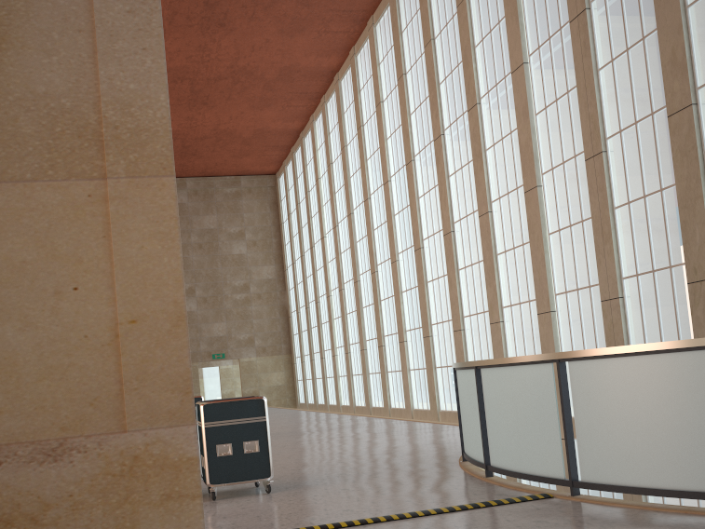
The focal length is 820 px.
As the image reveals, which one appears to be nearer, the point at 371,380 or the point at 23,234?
the point at 23,234

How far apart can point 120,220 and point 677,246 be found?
1383 cm

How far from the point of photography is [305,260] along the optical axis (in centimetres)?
5488

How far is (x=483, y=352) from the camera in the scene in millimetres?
27477

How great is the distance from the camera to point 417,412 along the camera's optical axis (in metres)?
34.1

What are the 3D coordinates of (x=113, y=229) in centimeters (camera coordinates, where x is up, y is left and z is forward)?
(28, 195, 675)

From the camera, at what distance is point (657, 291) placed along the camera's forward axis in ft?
59.6

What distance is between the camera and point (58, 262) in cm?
663

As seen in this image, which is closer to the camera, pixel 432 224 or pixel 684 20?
pixel 684 20

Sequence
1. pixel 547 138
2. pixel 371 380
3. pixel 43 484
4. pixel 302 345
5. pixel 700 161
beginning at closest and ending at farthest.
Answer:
pixel 43 484, pixel 700 161, pixel 547 138, pixel 371 380, pixel 302 345

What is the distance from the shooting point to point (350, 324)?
44319 millimetres

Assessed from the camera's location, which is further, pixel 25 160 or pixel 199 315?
pixel 199 315

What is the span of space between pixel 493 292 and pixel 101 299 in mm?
20580

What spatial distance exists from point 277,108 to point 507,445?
3908 centimetres

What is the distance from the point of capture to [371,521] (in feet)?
30.8

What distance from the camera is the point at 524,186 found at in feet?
78.0

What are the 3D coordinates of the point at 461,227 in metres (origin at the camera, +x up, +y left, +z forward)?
(1.26, -3.78, 28.77)

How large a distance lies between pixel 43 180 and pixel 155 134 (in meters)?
0.98

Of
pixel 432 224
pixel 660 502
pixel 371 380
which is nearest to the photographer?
pixel 660 502

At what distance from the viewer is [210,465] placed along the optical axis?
12569mm

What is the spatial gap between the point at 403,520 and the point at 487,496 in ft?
5.18

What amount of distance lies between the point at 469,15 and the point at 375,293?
1533 cm

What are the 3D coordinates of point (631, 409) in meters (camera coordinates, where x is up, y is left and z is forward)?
(-1.60, -3.08, 8.99)
